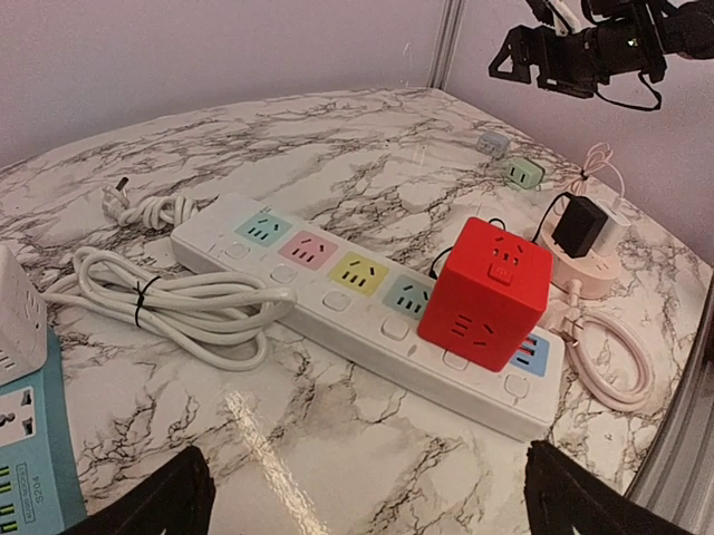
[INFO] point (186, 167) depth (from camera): 39.6 cm.
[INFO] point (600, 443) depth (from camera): 21.4 cm.
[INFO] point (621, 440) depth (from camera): 21.5 cm.
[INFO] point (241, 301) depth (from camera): 21.3 cm.
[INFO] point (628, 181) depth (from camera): 55.5 cm.
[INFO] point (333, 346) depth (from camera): 24.0 cm.
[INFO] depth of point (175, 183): 36.9 cm.
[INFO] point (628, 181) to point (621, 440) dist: 53.4 cm.
